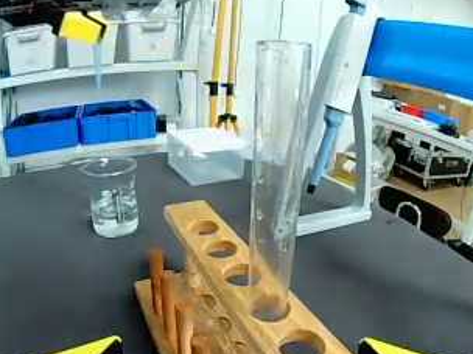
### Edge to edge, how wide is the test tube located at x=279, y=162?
Approximately 21 mm.

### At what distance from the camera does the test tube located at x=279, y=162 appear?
That's 121 mm.

